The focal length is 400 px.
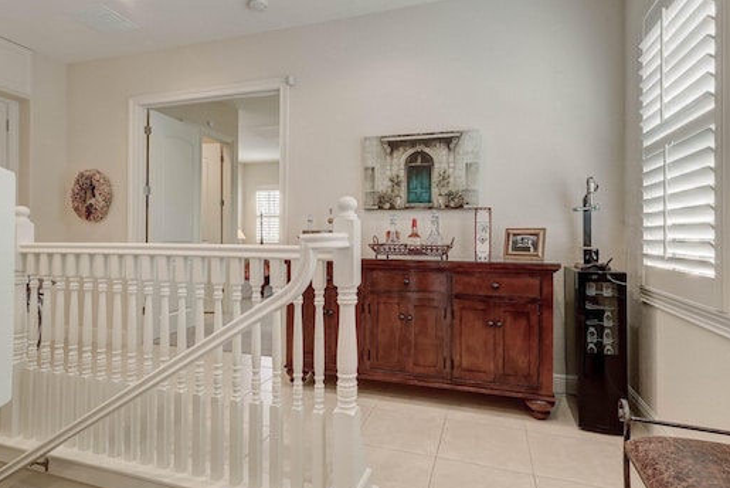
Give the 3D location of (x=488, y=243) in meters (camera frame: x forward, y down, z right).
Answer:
(2.77, 0.00, 0.84)

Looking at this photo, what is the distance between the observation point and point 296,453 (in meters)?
1.60

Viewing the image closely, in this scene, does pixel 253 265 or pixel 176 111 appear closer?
pixel 253 265

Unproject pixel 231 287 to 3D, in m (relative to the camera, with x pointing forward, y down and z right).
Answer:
(1.69, 0.18, -0.56)

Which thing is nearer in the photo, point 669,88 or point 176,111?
point 669,88

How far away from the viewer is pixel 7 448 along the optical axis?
2.05 meters

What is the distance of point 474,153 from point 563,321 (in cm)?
133

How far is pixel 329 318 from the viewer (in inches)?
113

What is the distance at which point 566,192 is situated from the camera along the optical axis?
9.17 ft

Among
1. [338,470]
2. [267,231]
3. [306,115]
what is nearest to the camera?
[338,470]

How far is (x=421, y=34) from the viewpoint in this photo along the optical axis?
3.09 meters

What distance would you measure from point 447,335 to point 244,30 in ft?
9.92

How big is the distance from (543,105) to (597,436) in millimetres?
2108

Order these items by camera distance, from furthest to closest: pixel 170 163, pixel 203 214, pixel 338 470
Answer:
pixel 203 214 → pixel 170 163 → pixel 338 470

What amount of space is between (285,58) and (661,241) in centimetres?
301

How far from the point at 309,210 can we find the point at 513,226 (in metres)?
1.60

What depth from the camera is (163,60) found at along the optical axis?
383 cm

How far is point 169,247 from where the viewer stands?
1756mm

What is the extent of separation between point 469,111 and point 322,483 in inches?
100

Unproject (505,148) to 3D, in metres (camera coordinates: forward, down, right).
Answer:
(2.91, -0.69, 1.00)

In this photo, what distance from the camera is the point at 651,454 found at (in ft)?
3.61

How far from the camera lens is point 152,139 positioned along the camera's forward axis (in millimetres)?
4029
